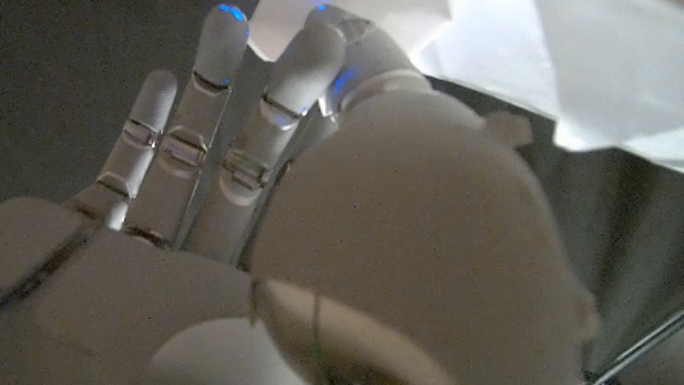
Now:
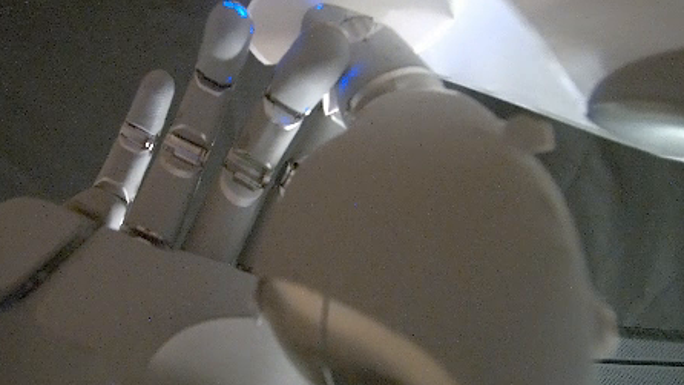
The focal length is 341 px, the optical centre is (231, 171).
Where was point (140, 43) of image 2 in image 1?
[143, 21]
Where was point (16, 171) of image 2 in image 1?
out of view
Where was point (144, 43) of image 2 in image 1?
[148, 22]
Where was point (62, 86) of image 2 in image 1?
[56, 46]
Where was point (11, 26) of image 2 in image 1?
out of view
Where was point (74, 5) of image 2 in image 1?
out of view
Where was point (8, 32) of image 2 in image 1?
out of view
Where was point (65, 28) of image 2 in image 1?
out of view
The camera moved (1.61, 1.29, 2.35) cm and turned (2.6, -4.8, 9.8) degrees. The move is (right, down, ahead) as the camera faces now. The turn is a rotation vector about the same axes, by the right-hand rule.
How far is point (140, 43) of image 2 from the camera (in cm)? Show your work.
Same point in image 1: (143, 21)
Lens distortion: small, but non-square pixels can throw off triangulation
Estimated depth ≈ 49.7 cm
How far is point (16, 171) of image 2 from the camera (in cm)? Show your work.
Same point in image 1: out of view, so can't triangulate
Estimated depth ≈ 65.9 cm
